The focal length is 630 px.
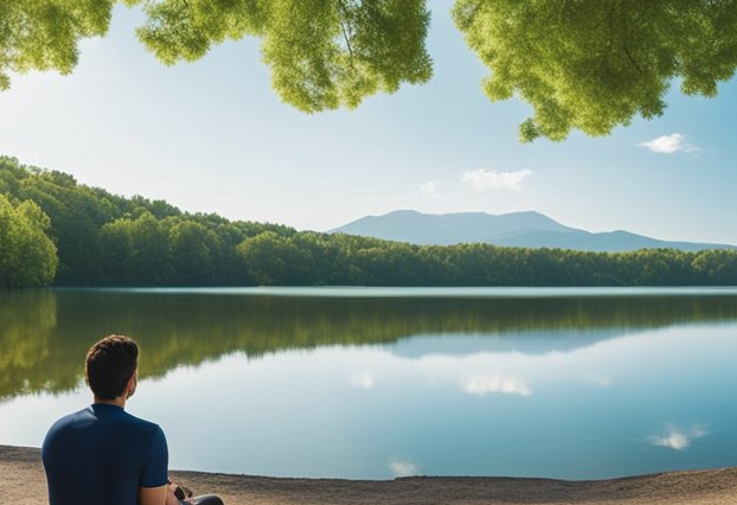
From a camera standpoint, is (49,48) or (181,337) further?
(181,337)

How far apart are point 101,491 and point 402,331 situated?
79.5 ft

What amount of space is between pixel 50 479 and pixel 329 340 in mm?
20819

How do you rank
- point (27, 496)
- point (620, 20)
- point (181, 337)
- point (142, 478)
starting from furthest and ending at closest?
point (181, 337) → point (620, 20) → point (27, 496) → point (142, 478)

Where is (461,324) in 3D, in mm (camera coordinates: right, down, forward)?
(4690, 3485, 30672)

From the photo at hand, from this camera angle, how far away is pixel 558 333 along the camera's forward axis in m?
26.6

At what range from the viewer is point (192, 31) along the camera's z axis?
272 inches

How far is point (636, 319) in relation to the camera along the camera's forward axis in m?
34.3

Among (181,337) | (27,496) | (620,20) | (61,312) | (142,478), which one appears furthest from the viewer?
(61,312)

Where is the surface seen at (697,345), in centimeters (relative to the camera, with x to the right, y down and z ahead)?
(1227, 343, 2263)

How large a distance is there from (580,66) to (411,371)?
39.0 ft

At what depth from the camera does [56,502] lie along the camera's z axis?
308cm

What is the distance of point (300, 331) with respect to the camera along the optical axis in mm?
26590

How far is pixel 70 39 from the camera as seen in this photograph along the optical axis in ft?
22.3

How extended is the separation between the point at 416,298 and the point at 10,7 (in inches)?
2122

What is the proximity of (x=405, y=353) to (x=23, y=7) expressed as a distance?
15903 millimetres

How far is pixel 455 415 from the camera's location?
1252 cm

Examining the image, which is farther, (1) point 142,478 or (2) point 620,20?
(2) point 620,20

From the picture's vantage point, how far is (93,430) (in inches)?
116

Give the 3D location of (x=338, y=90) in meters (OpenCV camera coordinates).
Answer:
(-0.32, -1.87, 7.18)

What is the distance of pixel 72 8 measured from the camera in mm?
6675

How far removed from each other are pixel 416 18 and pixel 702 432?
9.19 meters
